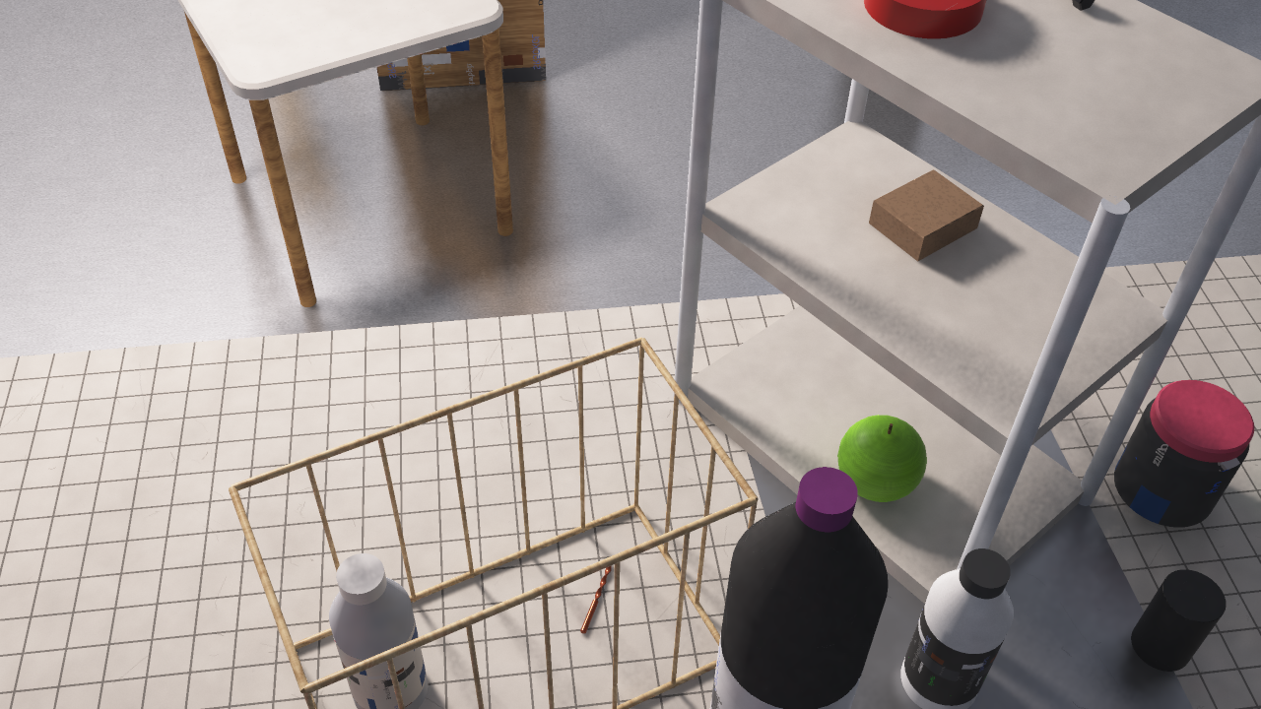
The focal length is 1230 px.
Depth-wise, the bottle at (374, 629) or the jar at (1184, 453): which comes first? Reply in plain English.
Between the bottle at (374, 629) and the jar at (1184, 453), the one that comes first in depth is the bottle.
Depth-wise, the box at (925, 215) or point (137, 33): which comes first? Reply in plain English.
Between the box at (925, 215) and point (137, 33), the one that comes first in depth is the box at (925, 215).
Depth-wise, point (365, 342) or point (505, 44): which comes first? Reply in plain English.
Between point (365, 342) and point (505, 44), the one that comes first in depth is point (365, 342).
Depth-wise, point (771, 425) or point (256, 694): which comes first? Reply in plain English.
Between point (771, 425) and point (256, 694), the one that comes first in depth is point (256, 694).
Depth-wise, point (192, 187) or point (789, 400): which comes first? Reply in plain English.
Between point (192, 187) and point (789, 400), the one that comes first in depth is point (789, 400).
how far between the box at (925, 215) and the jar at (1184, 453)
Reply in plain English.
The real-world distance between the box at (925, 215) and the jar at (1184, 453) is approximately 27.7 cm.
